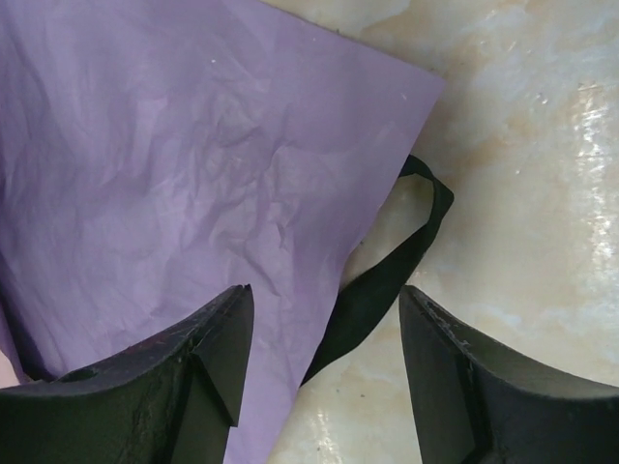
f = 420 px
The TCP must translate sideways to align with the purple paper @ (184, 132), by 6.5 centimeters left.
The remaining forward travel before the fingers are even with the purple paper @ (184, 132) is 8.1 centimeters.
